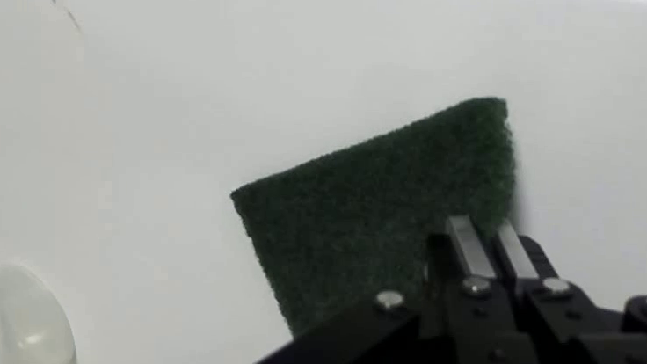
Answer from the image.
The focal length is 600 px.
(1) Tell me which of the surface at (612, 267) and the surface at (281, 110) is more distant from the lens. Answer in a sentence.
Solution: The surface at (281, 110) is deeper.
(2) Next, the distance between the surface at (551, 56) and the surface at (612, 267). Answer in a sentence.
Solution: I'd say 2.4 in.
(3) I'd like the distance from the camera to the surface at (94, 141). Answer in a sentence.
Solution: Its depth is about 11.0 in.
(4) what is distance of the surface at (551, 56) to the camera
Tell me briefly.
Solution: Depth: 6.3 in.
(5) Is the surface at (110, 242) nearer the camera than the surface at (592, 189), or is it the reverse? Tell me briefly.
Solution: Looks like the surface at (592, 189).
